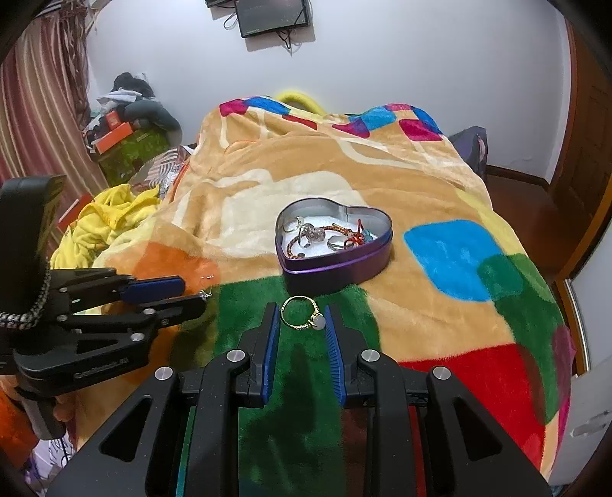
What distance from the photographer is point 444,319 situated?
0.443 feet

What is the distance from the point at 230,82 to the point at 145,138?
2.384 ft

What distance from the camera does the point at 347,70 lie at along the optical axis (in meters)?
1.043

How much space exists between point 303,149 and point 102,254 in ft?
1.033

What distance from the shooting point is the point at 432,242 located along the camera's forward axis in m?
0.195

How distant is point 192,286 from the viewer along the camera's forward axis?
0.200 metres

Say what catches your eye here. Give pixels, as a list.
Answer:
- purple heart-shaped tin [337, 245]
- gold ring [304, 316]

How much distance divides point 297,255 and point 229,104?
0.652 m

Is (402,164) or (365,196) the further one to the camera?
(402,164)

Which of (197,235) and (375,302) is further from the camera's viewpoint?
(197,235)

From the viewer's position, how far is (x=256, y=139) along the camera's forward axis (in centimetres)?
54.8

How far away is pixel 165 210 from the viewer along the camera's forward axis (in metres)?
0.328

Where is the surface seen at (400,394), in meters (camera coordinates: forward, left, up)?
(0.057, -0.031, -0.042)

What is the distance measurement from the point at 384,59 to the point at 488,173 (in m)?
1.098

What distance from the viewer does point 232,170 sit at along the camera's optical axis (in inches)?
14.02

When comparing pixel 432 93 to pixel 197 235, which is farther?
pixel 432 93

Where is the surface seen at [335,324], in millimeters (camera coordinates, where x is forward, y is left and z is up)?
(99, -16, -31)

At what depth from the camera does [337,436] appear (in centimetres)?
10.1
